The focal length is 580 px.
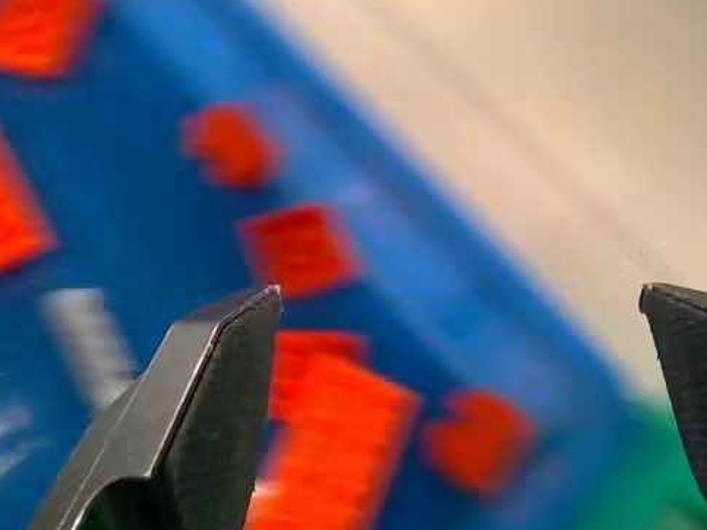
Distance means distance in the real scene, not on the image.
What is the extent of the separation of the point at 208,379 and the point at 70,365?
0.137m

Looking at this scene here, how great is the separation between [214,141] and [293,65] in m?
0.056

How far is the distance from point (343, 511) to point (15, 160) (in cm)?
16.6

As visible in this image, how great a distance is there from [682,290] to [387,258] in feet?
0.438

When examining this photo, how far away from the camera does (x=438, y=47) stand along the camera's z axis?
0.942ft

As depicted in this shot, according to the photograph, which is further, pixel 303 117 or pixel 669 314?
pixel 303 117

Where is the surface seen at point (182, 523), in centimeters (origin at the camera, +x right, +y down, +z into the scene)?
(-1.8, 2.8, 6.2)

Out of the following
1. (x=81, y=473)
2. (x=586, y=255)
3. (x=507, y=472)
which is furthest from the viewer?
(x=586, y=255)

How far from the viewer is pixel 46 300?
7.55 inches

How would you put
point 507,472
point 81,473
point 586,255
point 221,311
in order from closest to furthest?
1. point 81,473
2. point 221,311
3. point 507,472
4. point 586,255

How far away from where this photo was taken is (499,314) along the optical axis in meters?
0.216

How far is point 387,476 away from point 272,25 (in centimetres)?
20.0

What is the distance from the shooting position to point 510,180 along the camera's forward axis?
25.4 cm

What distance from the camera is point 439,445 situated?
18.7 centimetres

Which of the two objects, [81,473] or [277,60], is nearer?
[81,473]

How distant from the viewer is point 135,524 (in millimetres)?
60

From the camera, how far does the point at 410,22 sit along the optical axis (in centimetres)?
29.1

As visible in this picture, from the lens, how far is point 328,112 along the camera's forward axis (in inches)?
9.69

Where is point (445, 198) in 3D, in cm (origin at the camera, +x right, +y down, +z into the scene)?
(3.9, -2.8, 23.9)

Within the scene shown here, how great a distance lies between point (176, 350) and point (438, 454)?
0.436ft

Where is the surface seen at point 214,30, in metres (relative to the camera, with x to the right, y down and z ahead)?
(-0.060, -0.102, 0.253)

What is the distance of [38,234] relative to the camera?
7.87 inches

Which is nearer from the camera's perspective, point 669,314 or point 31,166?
point 669,314
